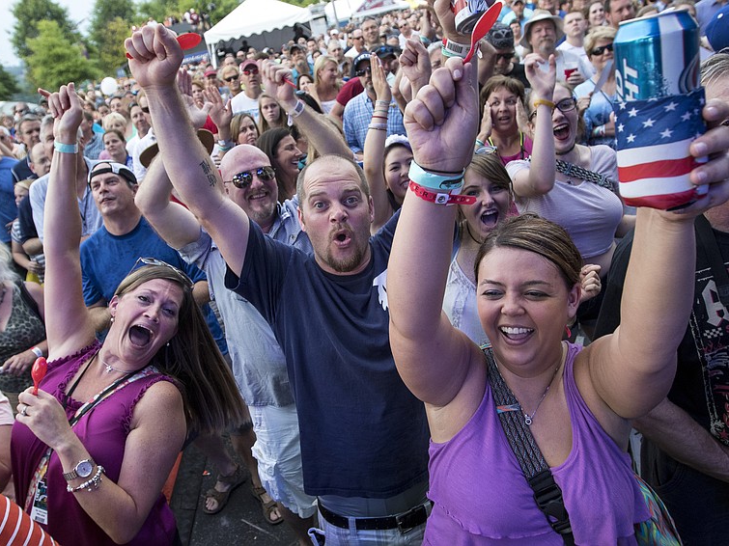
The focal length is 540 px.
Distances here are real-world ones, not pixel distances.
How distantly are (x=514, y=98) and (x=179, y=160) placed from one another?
2504 mm

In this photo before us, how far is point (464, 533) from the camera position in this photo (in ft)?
4.65

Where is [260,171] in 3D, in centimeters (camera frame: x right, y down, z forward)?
(-56, -55, 292)

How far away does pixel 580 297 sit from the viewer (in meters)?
1.65

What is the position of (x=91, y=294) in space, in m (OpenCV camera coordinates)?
(-1.70, 0.14, 3.37)

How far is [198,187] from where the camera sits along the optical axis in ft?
6.33

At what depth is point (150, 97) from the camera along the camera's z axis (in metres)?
1.89

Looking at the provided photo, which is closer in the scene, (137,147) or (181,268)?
(181,268)

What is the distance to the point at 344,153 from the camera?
3161 millimetres

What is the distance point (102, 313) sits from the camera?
3209 millimetres

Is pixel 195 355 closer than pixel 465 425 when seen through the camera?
No

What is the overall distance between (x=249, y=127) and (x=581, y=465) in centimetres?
419

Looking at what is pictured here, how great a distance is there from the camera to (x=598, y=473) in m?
1.37

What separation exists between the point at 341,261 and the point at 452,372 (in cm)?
77

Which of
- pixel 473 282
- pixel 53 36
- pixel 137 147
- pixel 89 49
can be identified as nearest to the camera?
pixel 473 282

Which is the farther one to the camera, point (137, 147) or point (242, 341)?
point (137, 147)

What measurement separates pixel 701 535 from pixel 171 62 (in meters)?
2.40

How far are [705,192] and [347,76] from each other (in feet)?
34.1

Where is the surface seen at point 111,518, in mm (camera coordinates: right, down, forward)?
(-848, 824, 1813)

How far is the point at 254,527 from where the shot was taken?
327 cm

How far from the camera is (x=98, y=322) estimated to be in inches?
120

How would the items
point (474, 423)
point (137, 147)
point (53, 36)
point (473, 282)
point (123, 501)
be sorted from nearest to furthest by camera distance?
point (474, 423) → point (123, 501) → point (473, 282) → point (137, 147) → point (53, 36)

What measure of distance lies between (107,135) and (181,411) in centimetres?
489
